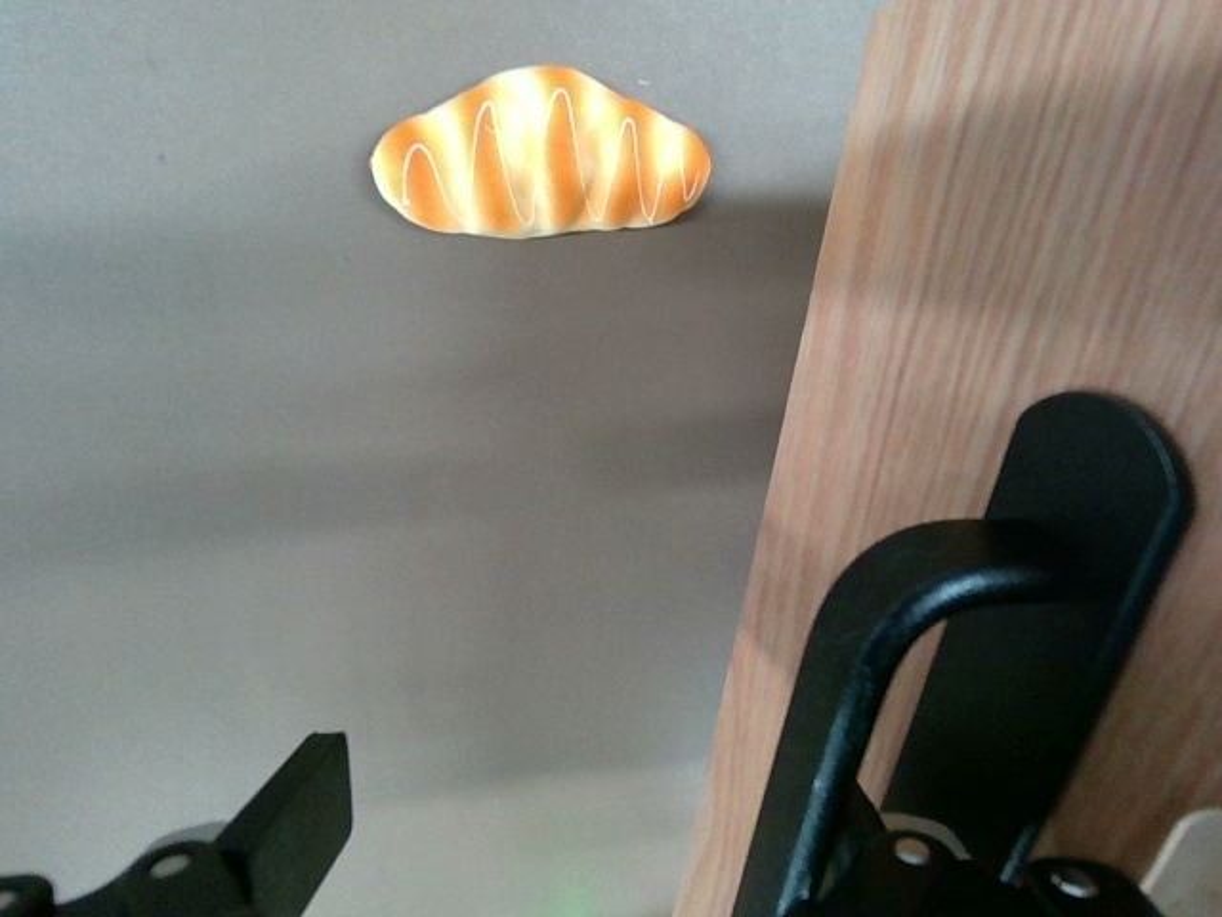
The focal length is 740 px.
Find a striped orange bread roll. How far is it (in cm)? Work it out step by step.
Location: (537, 151)
Edges: (371, 166), (698, 136)
Size in the image = √((698 − 371)² + (166 − 136)²) = 328 px
True size ≈ 13.1 cm
Depth = focal length × true size / size in the image = 740 × 13.1 / 328 = 29.6 cm
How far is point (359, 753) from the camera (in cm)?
42.5
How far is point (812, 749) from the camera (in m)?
0.115
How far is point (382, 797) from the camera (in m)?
0.442
